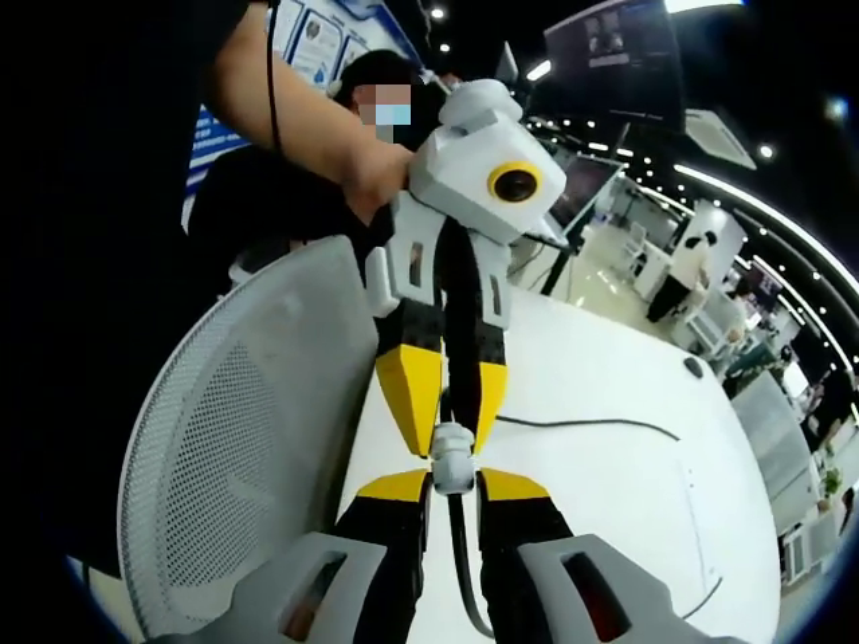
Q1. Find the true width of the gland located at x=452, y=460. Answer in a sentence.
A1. Measured across, the gland located at x=452, y=460 comes to 18 mm.

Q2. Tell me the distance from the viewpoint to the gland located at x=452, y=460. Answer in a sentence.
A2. The distance from the camera to the gland located at x=452, y=460 is 113 mm.

